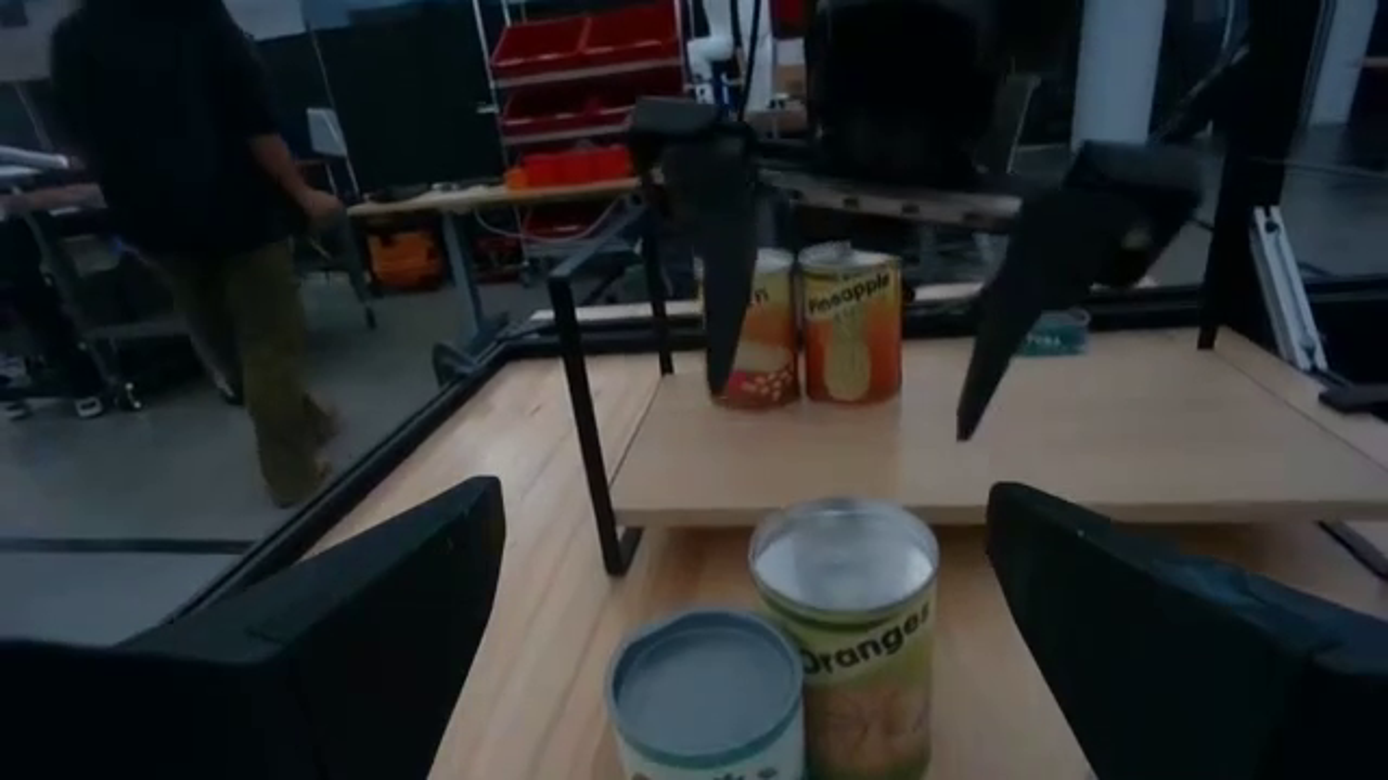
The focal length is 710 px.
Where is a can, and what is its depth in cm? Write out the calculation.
Location: (705, 681)
Edges: (606, 694), (801, 694)
Size in the image = 801 - 606 = 195 px
Actual size ≈ 6.2 cm
Distance = focal length · actual size / size in the image = 710 · 6.2 / 195 = 22.6 cm
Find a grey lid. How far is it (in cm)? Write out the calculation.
Location: (846, 551)
Edges: (751, 557), (937, 557)
Size in the image = 937 - 751 = 186 px
Actual size ≈ 6.7 cm
Distance = focal length · actual size / size in the image = 710 · 6.7 / 186 = 25.6 cm
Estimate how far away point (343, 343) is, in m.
3.92
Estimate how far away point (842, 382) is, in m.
0.48
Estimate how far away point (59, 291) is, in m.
3.17
